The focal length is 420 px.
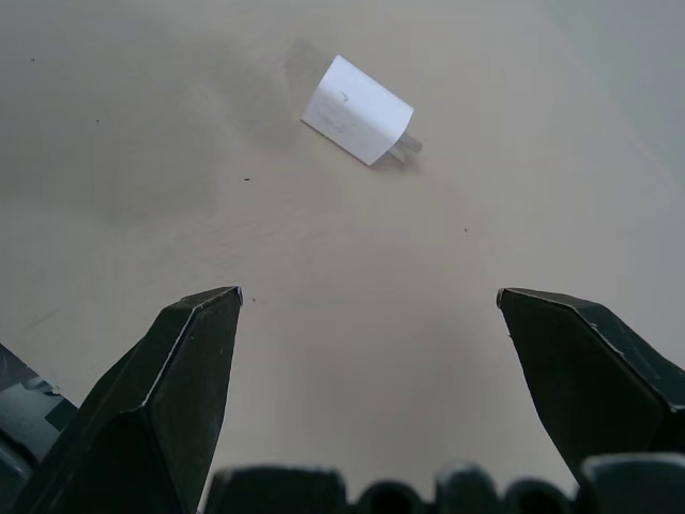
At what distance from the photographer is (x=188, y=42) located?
0.202 metres

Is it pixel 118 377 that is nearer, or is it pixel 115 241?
pixel 118 377

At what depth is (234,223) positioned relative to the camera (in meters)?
0.193

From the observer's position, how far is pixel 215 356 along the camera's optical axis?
0.084 metres

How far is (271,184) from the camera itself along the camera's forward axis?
0.671 ft

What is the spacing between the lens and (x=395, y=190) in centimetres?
23.3

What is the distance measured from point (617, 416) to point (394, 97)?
7.22 inches

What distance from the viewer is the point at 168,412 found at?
0.063 m

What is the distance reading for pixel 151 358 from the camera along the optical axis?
0.065 metres

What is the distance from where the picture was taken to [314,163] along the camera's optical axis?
217mm

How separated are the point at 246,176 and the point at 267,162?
0.013m

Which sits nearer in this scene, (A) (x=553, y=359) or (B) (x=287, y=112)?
(A) (x=553, y=359)

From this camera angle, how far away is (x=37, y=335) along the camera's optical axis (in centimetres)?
15.3

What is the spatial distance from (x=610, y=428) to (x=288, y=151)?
0.591 ft

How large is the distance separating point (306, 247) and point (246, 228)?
0.098ft

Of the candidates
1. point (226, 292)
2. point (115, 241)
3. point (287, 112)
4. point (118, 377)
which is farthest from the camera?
point (287, 112)

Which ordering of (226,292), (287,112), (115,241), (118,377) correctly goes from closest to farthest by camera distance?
1. (118,377)
2. (226,292)
3. (115,241)
4. (287,112)

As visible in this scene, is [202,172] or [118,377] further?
[202,172]

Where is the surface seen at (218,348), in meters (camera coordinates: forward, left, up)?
(0.086, 0.024, -0.019)

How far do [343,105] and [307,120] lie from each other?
2.2 centimetres

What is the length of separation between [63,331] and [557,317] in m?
0.164

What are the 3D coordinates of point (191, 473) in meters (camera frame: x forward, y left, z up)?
(0.069, 0.024, -0.036)

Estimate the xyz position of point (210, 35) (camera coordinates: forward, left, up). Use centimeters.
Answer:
(20.8, 6.3, 10.9)
